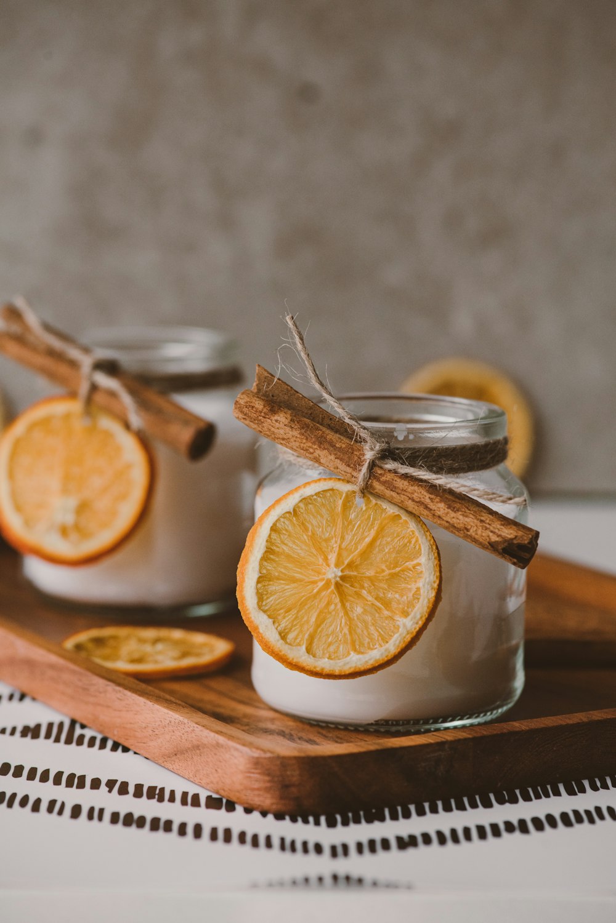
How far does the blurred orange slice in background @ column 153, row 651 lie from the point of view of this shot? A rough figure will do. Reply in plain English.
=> 19 in from the camera.
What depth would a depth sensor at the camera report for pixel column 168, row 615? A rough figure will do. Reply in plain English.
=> About 21 in.
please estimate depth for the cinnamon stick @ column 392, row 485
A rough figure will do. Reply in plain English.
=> That's 16 in.
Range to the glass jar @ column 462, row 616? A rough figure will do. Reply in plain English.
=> The depth is 17 in.
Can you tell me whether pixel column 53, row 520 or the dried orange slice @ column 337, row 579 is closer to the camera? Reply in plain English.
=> The dried orange slice @ column 337, row 579 is nearer the lens.
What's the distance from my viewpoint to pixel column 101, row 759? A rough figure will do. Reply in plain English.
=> It's about 17 in away.
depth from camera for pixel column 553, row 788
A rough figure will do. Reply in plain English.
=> Approximately 16 in.
